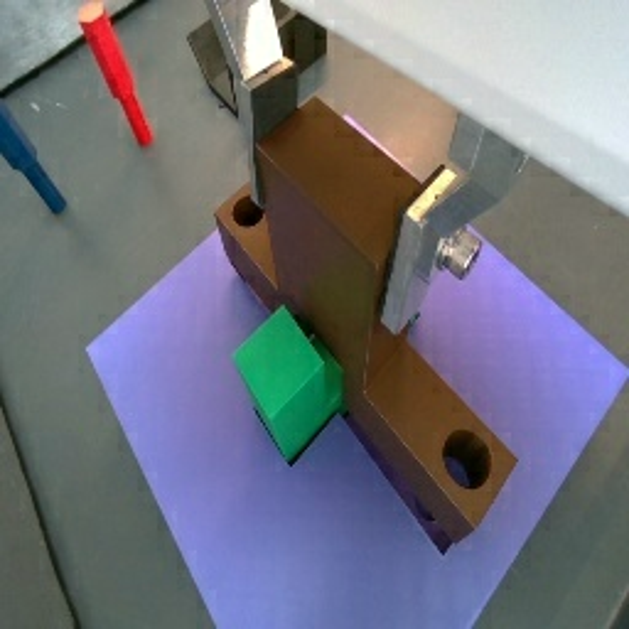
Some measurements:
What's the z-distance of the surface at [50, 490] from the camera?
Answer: approximately 26.8 centimeters
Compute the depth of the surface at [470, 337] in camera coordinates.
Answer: approximately 22.7 centimeters
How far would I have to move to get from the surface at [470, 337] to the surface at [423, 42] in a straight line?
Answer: approximately 18.3 centimeters
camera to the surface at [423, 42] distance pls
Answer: approximately 6.7 centimeters
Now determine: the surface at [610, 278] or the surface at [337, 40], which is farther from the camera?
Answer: the surface at [337, 40]
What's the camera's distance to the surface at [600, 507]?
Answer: approximately 23.6 centimeters
